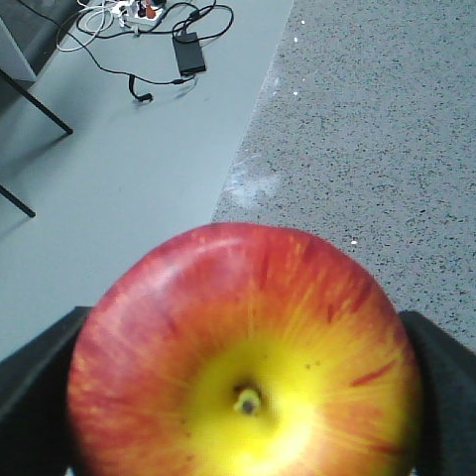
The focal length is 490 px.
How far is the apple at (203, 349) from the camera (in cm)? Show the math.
True span ≈ 6.5 cm
Edge pixels: (74, 349), (412, 349)
Apparent span = 412 − 74 = 338 px
Distance from the camera = focal length × true span / apparent span = 490 × 6.5 / 338 = 9.4 cm
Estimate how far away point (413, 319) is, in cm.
10.8
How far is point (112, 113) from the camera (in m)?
1.769
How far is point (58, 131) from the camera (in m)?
1.749
